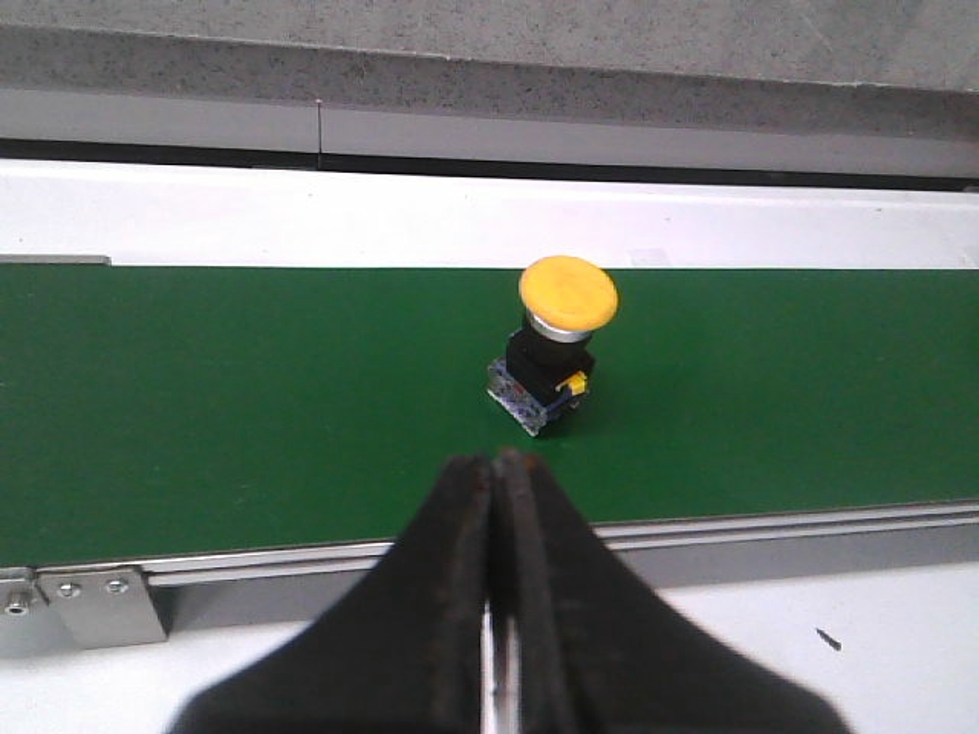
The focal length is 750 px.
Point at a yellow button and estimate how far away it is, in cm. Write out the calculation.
Location: (566, 291)
Edge pixels: (520, 293), (617, 293)
Span in pixels = 617 - 520 = 97 px
Real span: about 3.6 cm
Distance = focal length * real span / span in pixels = 750 * 3.6 / 97 = 27.8 cm
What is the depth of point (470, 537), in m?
0.090
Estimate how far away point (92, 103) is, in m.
0.470
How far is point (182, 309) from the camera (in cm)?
34.3
